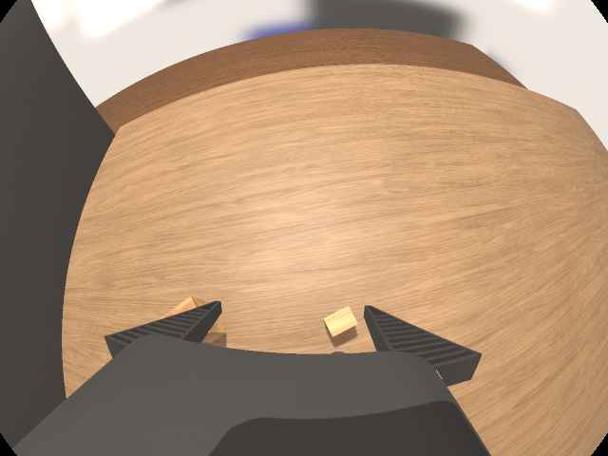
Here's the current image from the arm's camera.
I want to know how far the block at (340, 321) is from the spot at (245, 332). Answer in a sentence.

The distance separating the block at (340, 321) and the spot at (245, 332) is roughly 96 mm.

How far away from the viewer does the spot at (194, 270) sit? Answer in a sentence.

The spot at (194, 270) is at a depth of 241 mm.

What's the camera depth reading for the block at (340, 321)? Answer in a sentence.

Looking through the camera, the block at (340, 321) is about 184 mm away.

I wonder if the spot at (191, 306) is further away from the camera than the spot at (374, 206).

no

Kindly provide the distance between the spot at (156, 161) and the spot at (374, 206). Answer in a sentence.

The vector from the spot at (156, 161) to the spot at (374, 206) has a length of 366 mm.

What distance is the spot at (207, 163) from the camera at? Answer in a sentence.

The spot at (207, 163) appears at a camera distance of 314 mm.

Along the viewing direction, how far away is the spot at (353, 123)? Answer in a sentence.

The z-distance from the camera to the spot at (353, 123) is 325 mm.

